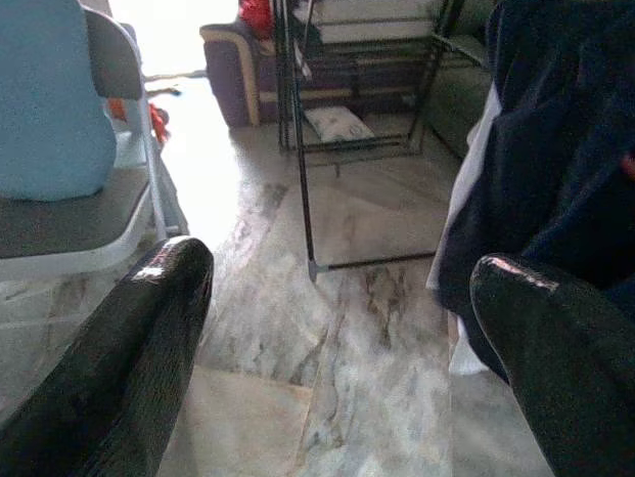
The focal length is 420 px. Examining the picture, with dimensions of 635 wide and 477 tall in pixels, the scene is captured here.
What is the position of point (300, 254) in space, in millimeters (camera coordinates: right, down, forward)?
(-55, 49, 1312)

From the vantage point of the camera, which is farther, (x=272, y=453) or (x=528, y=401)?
(x=272, y=453)

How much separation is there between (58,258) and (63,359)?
78.2cm

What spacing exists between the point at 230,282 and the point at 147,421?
117.7 cm

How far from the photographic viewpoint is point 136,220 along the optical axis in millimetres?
816

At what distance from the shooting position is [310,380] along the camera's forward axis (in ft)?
3.118

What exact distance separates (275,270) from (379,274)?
0.311 m

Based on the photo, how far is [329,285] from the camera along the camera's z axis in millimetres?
1198

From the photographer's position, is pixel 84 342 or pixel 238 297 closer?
pixel 84 342

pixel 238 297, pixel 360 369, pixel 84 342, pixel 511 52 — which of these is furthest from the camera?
pixel 238 297

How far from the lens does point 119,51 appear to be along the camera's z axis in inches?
33.73

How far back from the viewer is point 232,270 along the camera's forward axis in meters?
1.258

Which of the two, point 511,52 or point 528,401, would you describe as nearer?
point 528,401

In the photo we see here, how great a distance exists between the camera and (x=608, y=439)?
2.44 inches

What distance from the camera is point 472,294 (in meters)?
0.104

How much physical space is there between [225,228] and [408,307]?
2.215 feet

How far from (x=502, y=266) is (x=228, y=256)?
1.264 metres

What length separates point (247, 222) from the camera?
57.19 inches

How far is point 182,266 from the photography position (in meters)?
0.083

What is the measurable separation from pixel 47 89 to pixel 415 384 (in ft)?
3.198

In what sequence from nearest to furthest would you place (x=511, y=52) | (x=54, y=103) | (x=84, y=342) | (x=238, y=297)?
(x=84, y=342)
(x=511, y=52)
(x=54, y=103)
(x=238, y=297)

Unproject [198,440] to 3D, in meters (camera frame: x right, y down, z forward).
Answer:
(-0.243, 0.413, 0.850)

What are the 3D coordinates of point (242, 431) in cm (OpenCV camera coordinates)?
(-15.5, 40.0, 86.3)
